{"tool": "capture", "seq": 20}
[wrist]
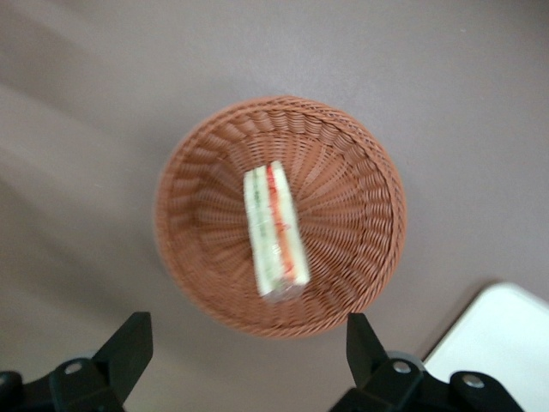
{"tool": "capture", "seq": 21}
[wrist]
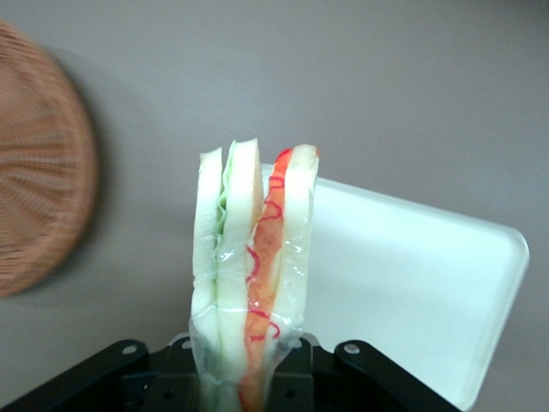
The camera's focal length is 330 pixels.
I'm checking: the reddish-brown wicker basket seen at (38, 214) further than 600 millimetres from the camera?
No

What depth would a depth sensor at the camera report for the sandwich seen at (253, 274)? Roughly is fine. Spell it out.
One hundred eight millimetres

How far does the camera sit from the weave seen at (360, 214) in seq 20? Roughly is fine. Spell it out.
Four hundred twenty-five millimetres

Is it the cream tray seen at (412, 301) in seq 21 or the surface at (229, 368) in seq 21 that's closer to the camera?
The surface at (229, 368) in seq 21

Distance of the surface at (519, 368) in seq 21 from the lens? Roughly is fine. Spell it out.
Four hundred forty-nine millimetres

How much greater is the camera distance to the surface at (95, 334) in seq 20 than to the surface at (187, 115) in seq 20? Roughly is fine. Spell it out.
Eighty-one millimetres

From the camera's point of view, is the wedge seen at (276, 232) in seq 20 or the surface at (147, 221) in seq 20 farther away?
The surface at (147, 221) in seq 20

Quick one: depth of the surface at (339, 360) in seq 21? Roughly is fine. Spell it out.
One hundred nine millimetres

